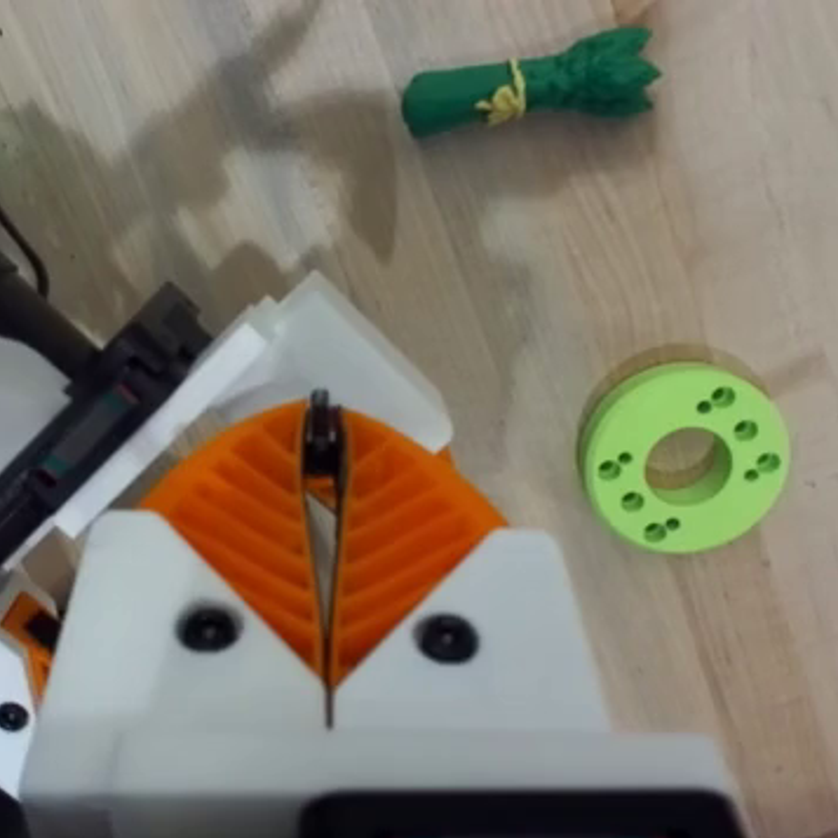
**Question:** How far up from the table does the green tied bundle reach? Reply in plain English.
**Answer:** Its top is 1.0 inches up.

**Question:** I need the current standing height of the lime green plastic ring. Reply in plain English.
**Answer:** Its top is 0.9 inches up.

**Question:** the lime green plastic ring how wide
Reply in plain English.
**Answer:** Probably around 3.6 inches.

